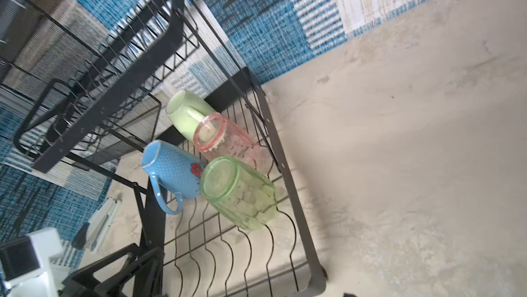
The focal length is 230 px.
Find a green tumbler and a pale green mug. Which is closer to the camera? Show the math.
Green tumbler: at (236, 189), depth ~ 28.9 cm
Pale green mug: at (188, 108), depth ~ 42.1 cm
Compare the depths: 28.9 < 42.1
Closer: green tumbler
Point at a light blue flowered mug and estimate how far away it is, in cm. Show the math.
Location: (174, 169)
Opposite edges: (156, 200), (182, 150)
Span in pixels = sqrt((182 - 156)**2 + (200 - 150)**2) = 56 px
Actual span ~ 9.5 cm
Distance = focal length * actual span / span in pixels = 230 * 9.5 / 56 = 39.0 cm
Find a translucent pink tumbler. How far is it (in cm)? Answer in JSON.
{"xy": [220, 138], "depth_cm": 34.8}
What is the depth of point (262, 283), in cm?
32.6
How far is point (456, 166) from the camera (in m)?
0.26
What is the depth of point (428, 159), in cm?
27.9
